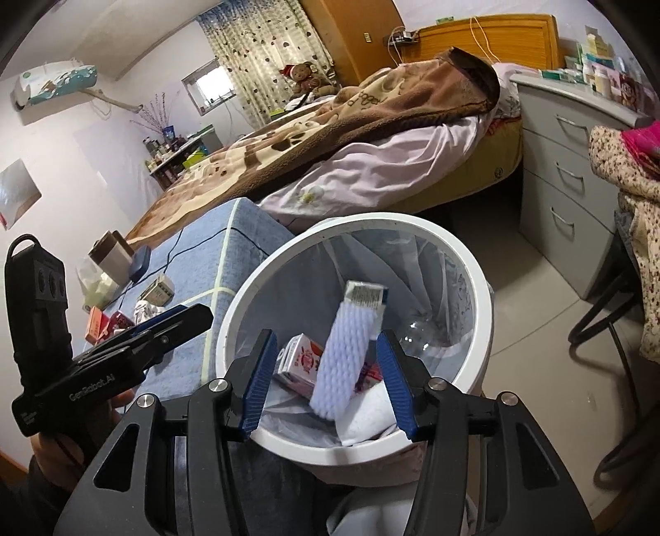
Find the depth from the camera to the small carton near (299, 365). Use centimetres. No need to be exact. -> 25 centimetres.
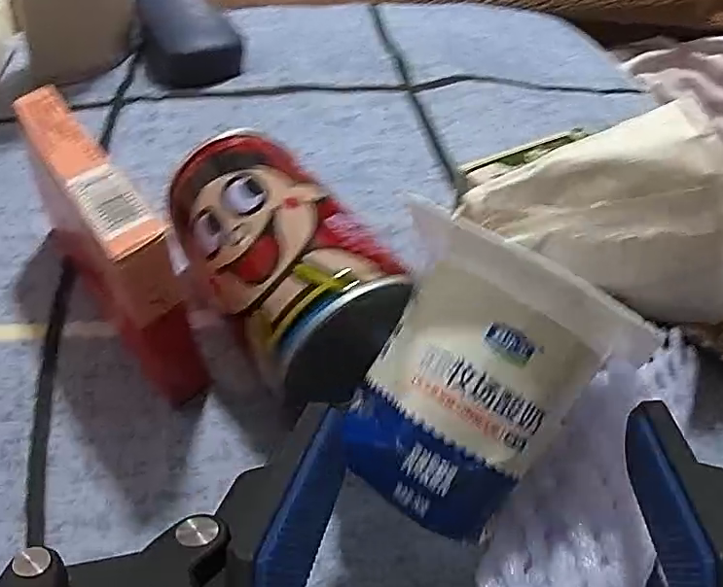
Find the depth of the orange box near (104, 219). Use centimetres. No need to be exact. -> 14 centimetres.
